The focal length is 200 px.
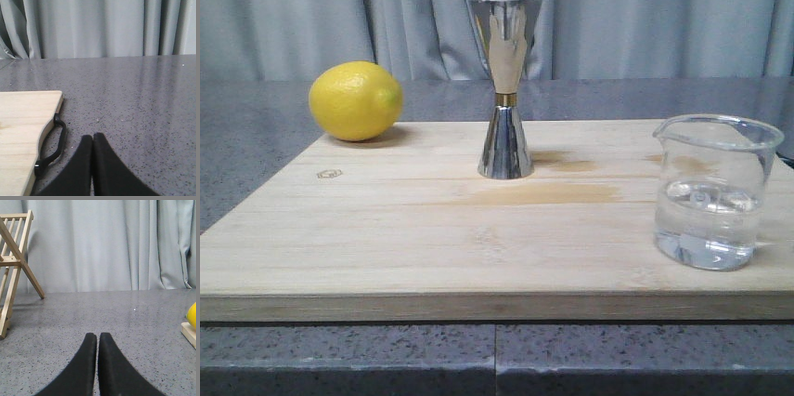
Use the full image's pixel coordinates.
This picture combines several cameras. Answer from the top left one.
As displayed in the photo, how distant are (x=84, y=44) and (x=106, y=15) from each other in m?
0.112

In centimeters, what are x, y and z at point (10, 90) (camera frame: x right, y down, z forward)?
(-18.8, -1.6, 43.3)

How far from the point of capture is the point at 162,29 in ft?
2.162

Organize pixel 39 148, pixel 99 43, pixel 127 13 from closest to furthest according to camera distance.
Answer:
1. pixel 39 148
2. pixel 127 13
3. pixel 99 43

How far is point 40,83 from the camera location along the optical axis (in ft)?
1.529

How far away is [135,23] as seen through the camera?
0.631m

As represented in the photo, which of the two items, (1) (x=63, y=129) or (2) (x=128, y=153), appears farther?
(1) (x=63, y=129)

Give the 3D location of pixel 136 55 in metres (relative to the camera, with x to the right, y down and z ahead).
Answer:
(0.127, -0.143, 0.678)

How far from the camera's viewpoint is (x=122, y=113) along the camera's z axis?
13.01 inches

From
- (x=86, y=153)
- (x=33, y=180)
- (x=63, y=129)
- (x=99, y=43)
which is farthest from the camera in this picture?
(x=99, y=43)

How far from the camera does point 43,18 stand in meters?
0.662

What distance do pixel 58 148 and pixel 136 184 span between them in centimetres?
18.1

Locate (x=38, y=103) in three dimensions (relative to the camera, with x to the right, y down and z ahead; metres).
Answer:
(-0.099, 0.009, 0.332)

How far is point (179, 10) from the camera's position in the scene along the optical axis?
2.068ft

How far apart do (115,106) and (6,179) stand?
0.210m

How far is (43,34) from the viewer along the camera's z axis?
677 millimetres

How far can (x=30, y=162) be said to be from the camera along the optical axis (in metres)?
0.207

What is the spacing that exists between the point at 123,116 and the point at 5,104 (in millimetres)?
194

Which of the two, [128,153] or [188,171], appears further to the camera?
[128,153]

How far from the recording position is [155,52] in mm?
674

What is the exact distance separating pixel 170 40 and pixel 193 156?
0.508 metres

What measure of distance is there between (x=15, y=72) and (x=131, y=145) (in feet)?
1.364
